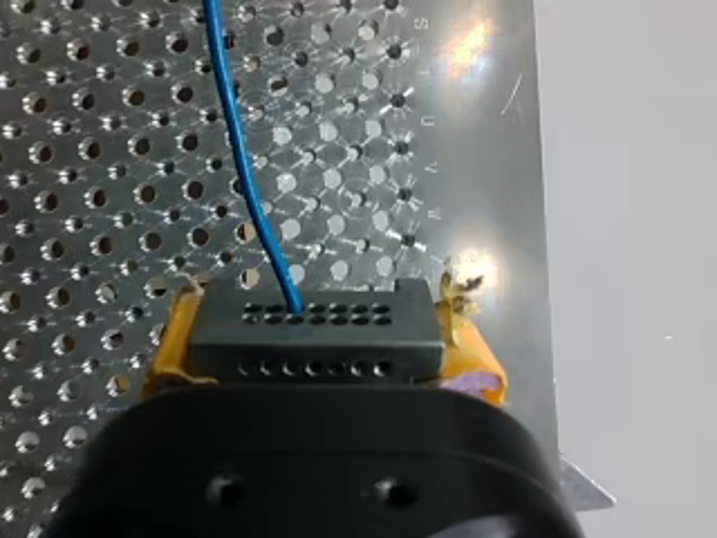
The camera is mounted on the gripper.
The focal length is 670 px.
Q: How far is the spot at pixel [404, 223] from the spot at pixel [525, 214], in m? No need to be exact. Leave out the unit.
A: 0.06
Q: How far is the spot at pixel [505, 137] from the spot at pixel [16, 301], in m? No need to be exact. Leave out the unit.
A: 0.22
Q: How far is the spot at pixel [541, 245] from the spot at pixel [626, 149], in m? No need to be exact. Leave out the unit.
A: 0.06
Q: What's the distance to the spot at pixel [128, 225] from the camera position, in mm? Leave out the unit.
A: 284
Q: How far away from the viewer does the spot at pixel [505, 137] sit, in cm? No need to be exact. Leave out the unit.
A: 31
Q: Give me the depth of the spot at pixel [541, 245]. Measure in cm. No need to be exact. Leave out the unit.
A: 31
